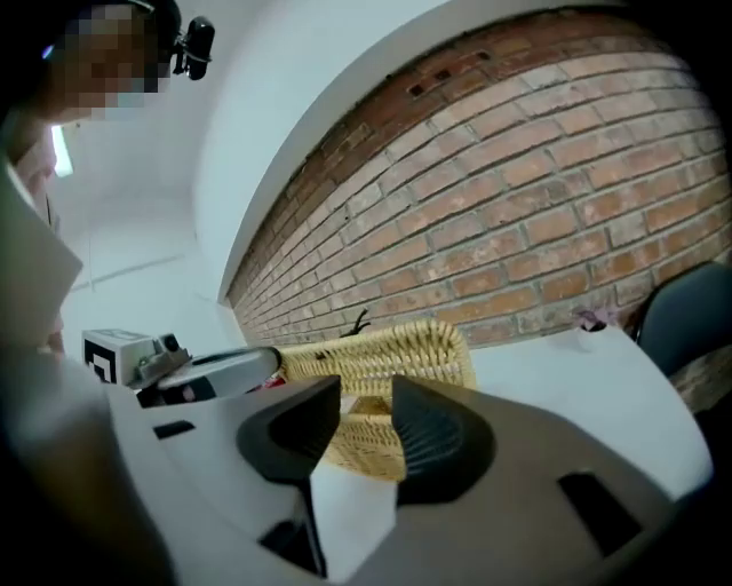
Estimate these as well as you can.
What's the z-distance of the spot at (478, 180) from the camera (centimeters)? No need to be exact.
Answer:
27
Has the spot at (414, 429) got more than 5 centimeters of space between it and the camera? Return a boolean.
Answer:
true
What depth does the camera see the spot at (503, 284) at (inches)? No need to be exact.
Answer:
12
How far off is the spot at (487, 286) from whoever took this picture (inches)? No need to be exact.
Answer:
13
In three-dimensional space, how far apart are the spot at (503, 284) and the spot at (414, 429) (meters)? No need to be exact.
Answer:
0.35
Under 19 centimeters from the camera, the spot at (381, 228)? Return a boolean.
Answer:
false
